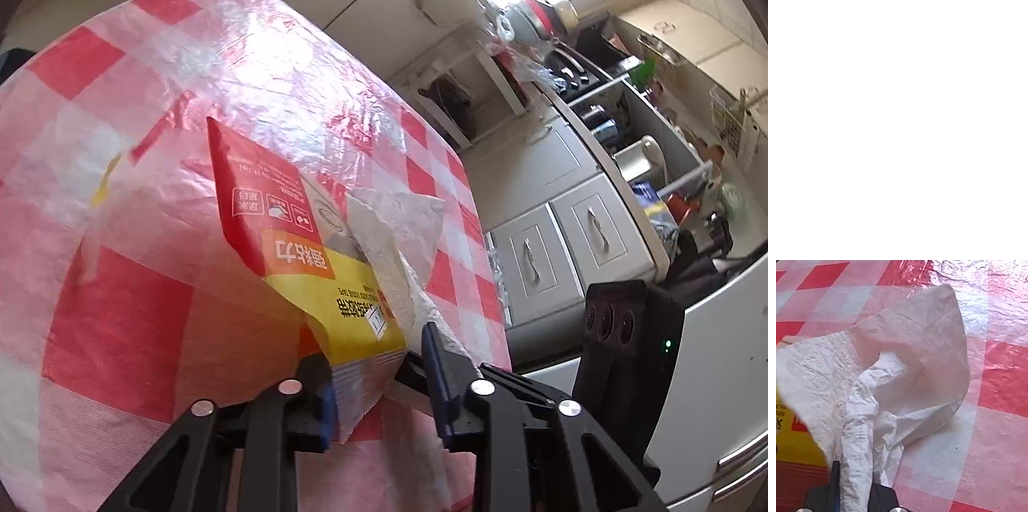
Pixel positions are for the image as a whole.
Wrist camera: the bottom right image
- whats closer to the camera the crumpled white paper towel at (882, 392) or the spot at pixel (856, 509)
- The spot at pixel (856, 509), I think.
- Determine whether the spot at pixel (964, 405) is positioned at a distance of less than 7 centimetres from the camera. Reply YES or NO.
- NO
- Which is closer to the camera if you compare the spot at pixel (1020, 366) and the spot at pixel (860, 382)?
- The spot at pixel (860, 382) is the nearer one.
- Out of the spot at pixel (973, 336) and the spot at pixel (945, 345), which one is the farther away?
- the spot at pixel (973, 336)
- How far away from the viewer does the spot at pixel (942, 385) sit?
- Somewhere near 12.8 centimetres.
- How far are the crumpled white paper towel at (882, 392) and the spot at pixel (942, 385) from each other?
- Close to 3.5 centimetres.
